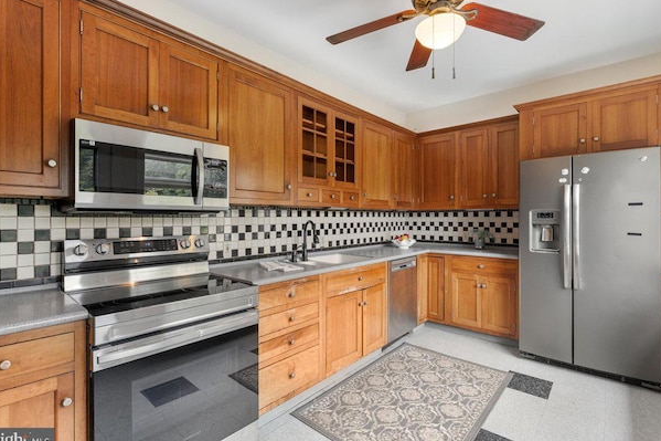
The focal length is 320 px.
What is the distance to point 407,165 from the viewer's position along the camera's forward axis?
3.93 m

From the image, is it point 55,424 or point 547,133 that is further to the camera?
point 547,133

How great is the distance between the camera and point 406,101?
157 inches

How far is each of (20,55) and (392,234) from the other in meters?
3.79

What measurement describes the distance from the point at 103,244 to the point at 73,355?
0.70m

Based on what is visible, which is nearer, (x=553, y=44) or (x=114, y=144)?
(x=114, y=144)

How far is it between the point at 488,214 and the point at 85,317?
381 centimetres

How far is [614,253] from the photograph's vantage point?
2466mm

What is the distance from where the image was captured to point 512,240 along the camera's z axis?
3.58 m

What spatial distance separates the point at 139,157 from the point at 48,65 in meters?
0.52

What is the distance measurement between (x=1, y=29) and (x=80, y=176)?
66 centimetres

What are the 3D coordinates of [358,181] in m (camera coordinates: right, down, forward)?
(0.28, -0.39, 3.19)

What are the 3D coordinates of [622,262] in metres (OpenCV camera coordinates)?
(2.23, 0.32, 2.43)

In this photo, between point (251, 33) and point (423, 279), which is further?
point (423, 279)

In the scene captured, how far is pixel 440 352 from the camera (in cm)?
302

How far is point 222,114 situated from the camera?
6.76 ft

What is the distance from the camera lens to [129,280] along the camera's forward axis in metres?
1.85

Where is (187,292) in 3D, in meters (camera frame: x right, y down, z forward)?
(-0.75, 0.37, 1.67)

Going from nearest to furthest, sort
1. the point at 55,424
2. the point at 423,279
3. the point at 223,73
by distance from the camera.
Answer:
the point at 55,424, the point at 223,73, the point at 423,279

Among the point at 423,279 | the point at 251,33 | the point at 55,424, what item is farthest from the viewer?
the point at 423,279

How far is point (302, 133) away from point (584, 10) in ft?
7.03

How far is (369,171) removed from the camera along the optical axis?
334cm

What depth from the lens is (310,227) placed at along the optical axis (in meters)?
3.14
